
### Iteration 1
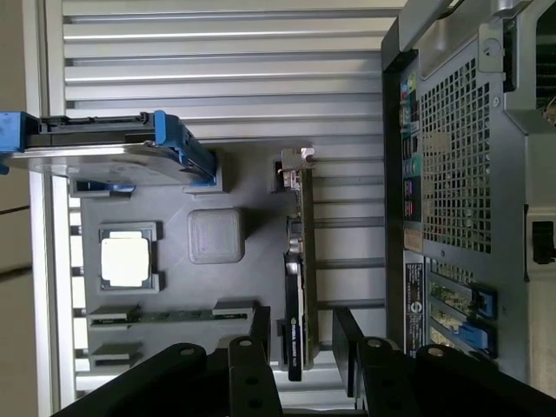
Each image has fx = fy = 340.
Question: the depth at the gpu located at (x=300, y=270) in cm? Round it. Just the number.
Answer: 25

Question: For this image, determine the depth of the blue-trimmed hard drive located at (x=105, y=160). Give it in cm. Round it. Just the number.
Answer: 19


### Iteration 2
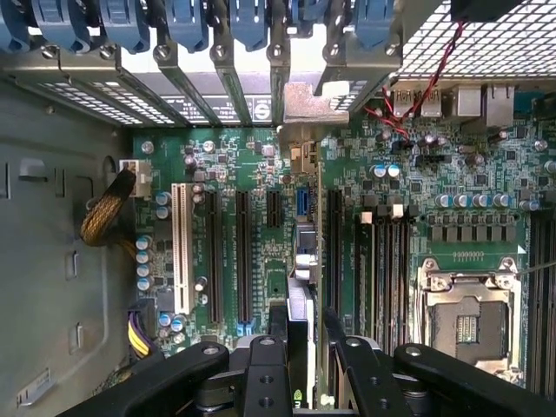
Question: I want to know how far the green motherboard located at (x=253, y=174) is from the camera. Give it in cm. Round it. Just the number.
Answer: 23

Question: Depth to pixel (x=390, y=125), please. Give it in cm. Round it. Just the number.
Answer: 21

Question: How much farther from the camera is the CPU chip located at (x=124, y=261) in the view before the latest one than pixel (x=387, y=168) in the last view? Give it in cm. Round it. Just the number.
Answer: 7

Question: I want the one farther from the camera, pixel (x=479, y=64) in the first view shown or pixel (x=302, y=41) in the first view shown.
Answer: pixel (x=302, y=41) in the first view shown

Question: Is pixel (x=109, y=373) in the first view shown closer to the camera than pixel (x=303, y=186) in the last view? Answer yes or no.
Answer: No

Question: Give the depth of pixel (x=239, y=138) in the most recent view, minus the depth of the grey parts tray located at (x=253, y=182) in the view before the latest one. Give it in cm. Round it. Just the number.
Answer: -9

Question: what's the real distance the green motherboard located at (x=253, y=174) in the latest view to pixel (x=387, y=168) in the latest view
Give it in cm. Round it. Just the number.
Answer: 9

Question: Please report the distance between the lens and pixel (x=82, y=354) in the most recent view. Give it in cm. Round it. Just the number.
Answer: 18

